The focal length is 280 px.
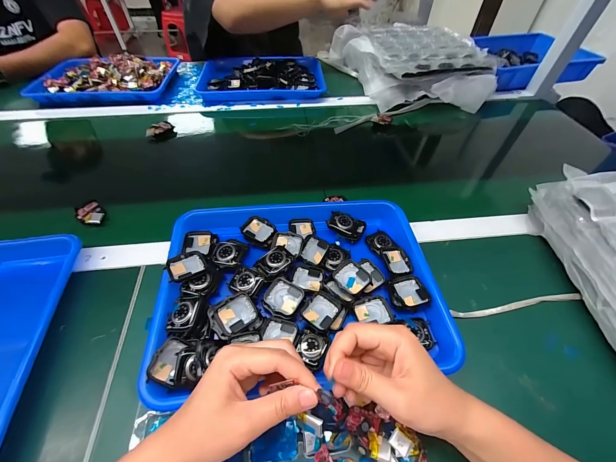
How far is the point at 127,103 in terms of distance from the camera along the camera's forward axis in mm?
695

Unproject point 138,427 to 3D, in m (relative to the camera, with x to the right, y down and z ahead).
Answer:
(-0.163, 0.189, 0.268)

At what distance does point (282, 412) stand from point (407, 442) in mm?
135

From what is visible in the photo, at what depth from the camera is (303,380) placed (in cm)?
20.8

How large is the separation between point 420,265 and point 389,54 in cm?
58.6

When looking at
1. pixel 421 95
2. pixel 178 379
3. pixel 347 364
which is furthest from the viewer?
pixel 421 95

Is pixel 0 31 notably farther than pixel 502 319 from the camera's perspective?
Yes

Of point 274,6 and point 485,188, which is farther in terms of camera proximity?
point 485,188

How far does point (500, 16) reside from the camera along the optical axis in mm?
1256

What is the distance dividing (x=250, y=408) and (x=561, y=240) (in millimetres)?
444

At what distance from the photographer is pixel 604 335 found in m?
0.325

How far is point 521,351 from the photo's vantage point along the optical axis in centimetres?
32.2

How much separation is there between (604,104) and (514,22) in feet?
1.863

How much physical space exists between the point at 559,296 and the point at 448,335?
0.191 metres

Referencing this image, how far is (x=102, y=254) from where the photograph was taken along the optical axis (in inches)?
16.01

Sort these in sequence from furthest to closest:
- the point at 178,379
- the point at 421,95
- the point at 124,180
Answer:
1. the point at 124,180
2. the point at 421,95
3. the point at 178,379

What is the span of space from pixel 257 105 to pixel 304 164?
0.562 m

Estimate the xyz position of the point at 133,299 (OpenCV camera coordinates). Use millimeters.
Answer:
(-227, 89, 362)

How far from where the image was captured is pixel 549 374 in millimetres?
304

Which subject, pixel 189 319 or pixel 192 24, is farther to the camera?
pixel 192 24

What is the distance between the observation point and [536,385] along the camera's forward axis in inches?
11.78

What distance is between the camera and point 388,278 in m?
0.351

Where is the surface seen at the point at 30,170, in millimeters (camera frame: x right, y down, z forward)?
(-1203, -264, 1209)
